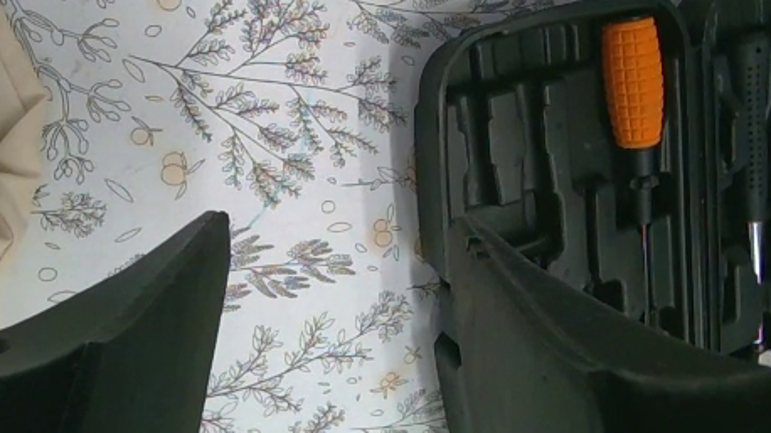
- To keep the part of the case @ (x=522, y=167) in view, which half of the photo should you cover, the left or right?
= left
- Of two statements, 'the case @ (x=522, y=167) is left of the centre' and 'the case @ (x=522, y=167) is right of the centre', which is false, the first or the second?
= the first
